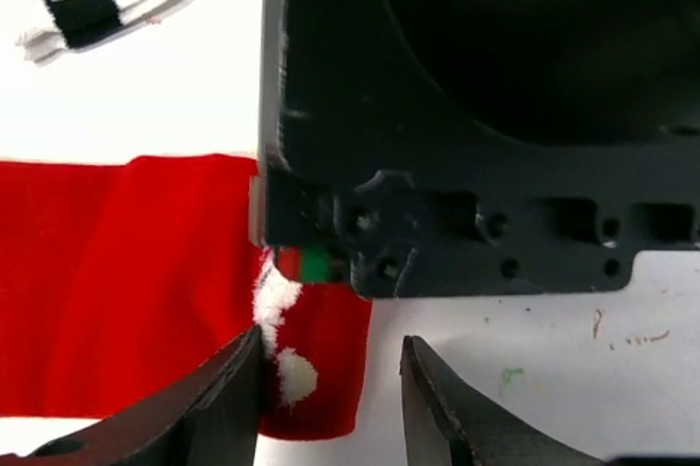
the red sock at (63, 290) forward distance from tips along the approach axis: 0.023 m
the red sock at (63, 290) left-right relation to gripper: Left
